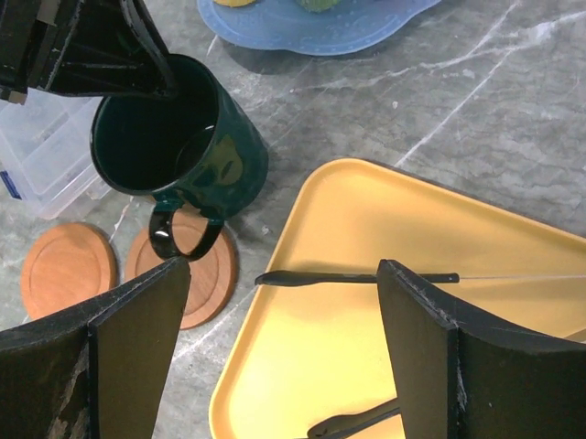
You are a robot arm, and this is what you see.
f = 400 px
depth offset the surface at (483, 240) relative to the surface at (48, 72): 5.9 cm
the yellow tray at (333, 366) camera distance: 26.6 cm
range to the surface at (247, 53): 32.2 cm
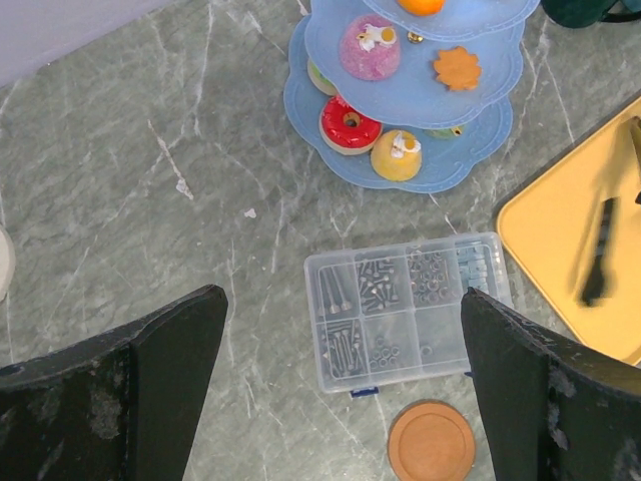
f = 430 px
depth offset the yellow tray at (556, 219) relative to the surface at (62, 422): 39.8 cm
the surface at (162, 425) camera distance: 10.6 cm
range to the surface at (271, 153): 49.2 cm
